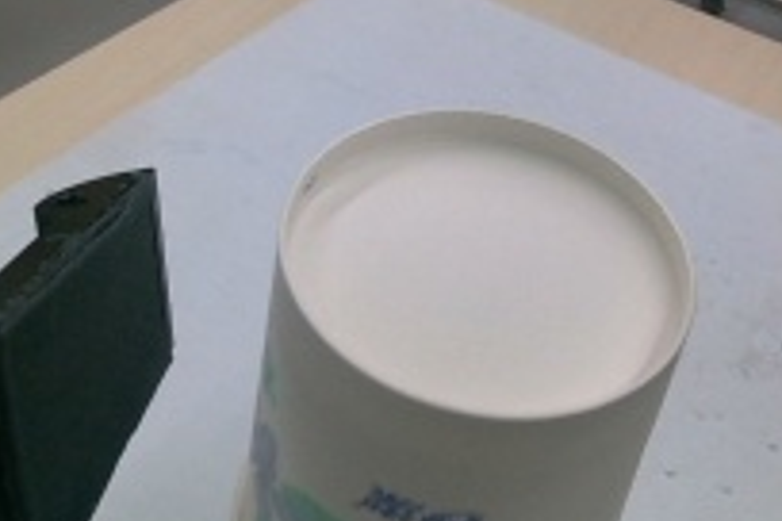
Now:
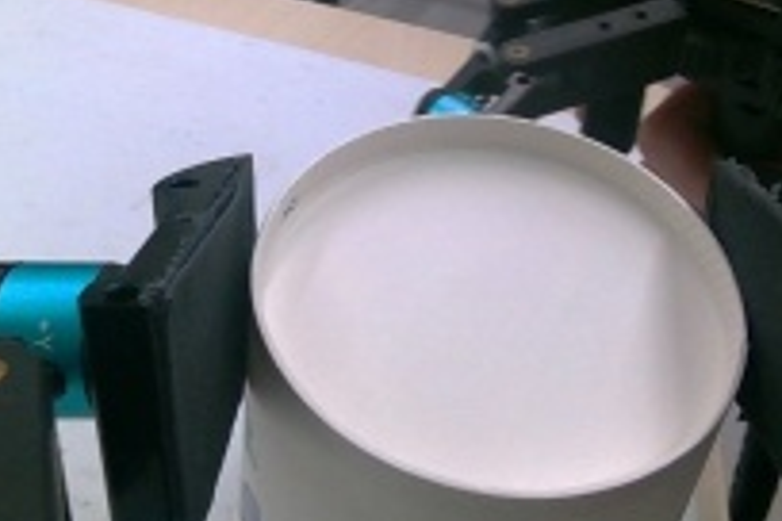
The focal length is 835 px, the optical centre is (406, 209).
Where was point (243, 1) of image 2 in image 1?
[719, 44]
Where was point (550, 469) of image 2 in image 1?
moved
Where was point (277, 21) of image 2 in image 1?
[765, 80]
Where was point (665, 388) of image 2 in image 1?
moved
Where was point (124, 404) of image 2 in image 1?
on the gripper
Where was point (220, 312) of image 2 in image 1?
on the gripper
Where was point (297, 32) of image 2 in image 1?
out of view
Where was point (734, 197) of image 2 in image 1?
on the gripper
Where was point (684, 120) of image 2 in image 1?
out of view
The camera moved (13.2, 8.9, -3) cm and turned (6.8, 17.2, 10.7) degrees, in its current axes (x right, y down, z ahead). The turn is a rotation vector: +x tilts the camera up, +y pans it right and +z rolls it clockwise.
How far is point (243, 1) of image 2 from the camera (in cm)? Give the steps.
In image 1: (719, 44)
Lens distortion: small
Corrected for the turn = (719, 44) rotated by (-6.8, -17.2, -10.7) degrees = (429, 123)
Parallax in x = 429 - 243 = 186 px
Pixels from centre = 429 - 406 = 23 px
Depth = (focal length × move right - pixels from centre × move ahead) / parallax = (835 × 13.2 - 23 × (-3)) / 186 = (11022 - (-69)) / 186 = 11091 / 186 = 59.6 cm
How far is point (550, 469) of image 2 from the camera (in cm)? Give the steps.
In image 1: it moved, so can't triangulate
Estimated depth ≈ 8.3 cm
